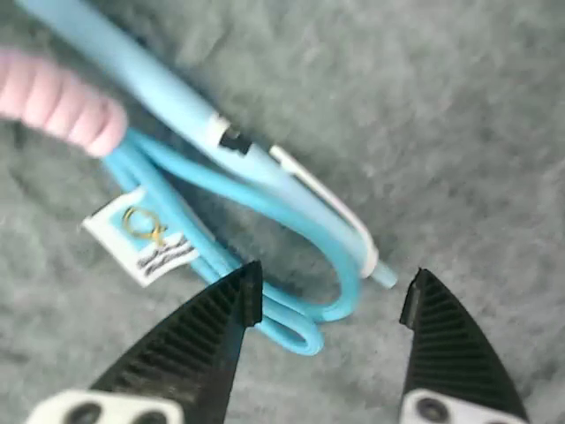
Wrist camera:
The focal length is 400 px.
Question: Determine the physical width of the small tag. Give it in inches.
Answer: roughly 1.1 in

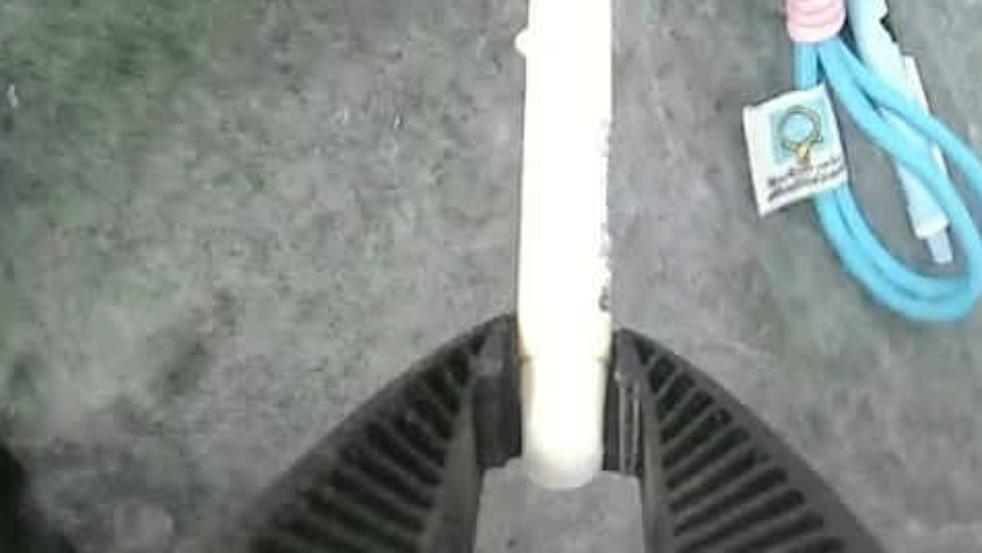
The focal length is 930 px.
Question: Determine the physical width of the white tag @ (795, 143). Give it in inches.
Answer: roughly 1.1 in

